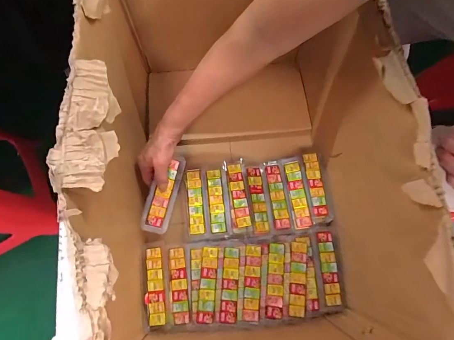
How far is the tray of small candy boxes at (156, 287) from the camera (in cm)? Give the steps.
Edge pixels: (154, 246), (156, 329)
Actual size ≈ 14.0 cm
Size in the image = sqrt((156 - 154)^2 + (329 - 246)^2) = 83 px
Focal length ≈ 290 px
Distance from the camera = focal length * actual size / size in the image = 290 * 14.0 / 83 = 48.9 cm
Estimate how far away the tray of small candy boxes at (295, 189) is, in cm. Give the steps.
Edge pixels: (290, 158), (304, 229)
Actual size ≈ 13.5 cm
Size in the image = sqrt((304 - 290)^2 + (229 - 158)^2) = 72 px
Distance from the camera = focal length * actual size / size in the image = 290 * 13.5 / 72 = 54.4 cm
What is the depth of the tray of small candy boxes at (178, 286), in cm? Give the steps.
Edge pixels: (176, 247), (182, 325)
Actual size ≈ 13.4 cm
Size in the image = sqrt((182 - 176)^2 + (325 - 247)^2) = 78 px
Distance from the camera = focal length * actual size / size in the image = 290 * 13.4 / 78 = 49.8 cm
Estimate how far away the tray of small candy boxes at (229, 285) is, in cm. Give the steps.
Edge pixels: (232, 247), (228, 324)
Actual size ≈ 13.3 cm
Size in the image = sqrt((232 - 228)^2 + (324 - 247)^2) = 77 px
Distance from the camera = focal length * actual size / size in the image = 290 * 13.3 / 77 = 50.1 cm
